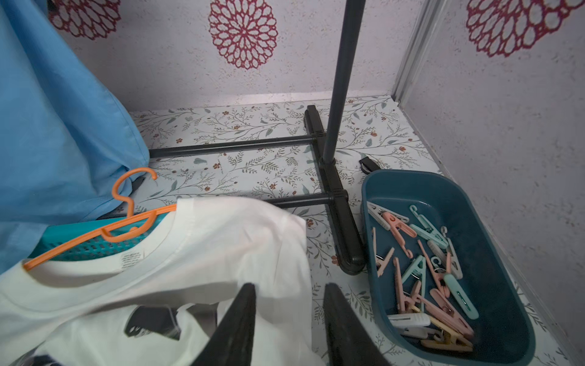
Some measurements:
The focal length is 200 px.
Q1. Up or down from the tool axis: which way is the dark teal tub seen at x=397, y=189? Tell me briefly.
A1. Go down.

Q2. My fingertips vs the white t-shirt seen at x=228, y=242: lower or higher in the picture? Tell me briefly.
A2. In the picture, the fingertips appear lower than the white t-shirt seen at x=228, y=242.

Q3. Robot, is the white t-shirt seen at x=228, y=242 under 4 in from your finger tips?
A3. no

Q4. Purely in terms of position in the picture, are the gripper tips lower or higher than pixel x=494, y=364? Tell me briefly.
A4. The gripper tips are higher in the picture.

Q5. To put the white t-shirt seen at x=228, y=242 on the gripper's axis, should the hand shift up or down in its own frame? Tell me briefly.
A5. Shift down.

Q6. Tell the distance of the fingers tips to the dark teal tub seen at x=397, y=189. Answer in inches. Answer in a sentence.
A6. From the end effector fingertips to the dark teal tub seen at x=397, y=189 it is 13.9 in.

